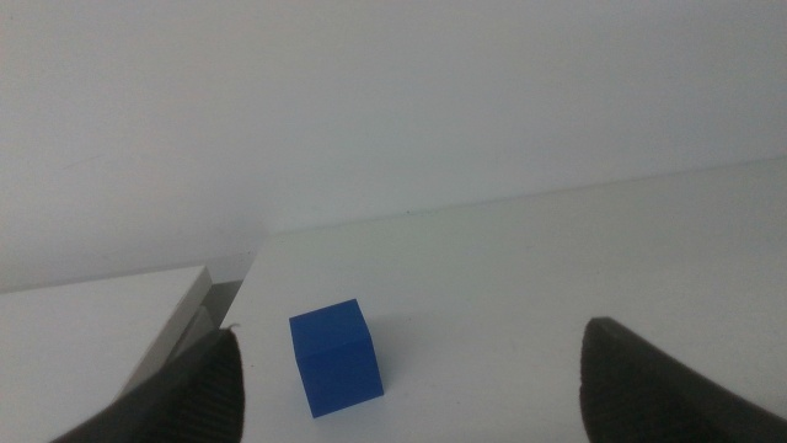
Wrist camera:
- the blue cube at x=335, y=358 span: 6.9 centimeters.
- the blue cube at x=335, y=358 compared to the lighter ledge at x=100, y=326, nearer: The blue cube.
- gripper opening for the blue cube at x=335, y=358: 4.8 centimeters.
